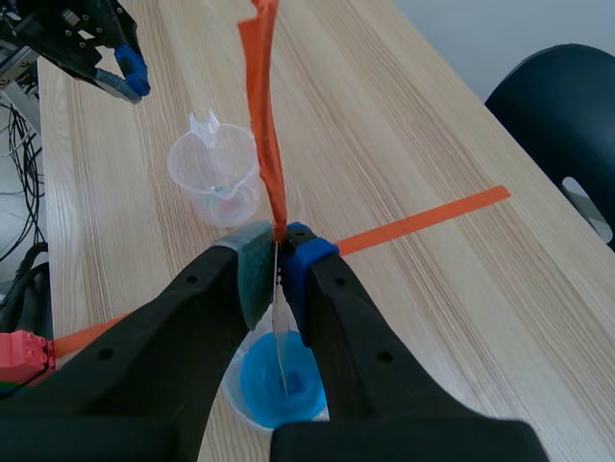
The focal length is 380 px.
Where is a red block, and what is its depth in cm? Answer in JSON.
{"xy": [24, 357], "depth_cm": 33.1}
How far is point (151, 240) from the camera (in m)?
0.438
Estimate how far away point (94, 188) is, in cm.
47.4
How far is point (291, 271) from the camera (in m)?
0.108
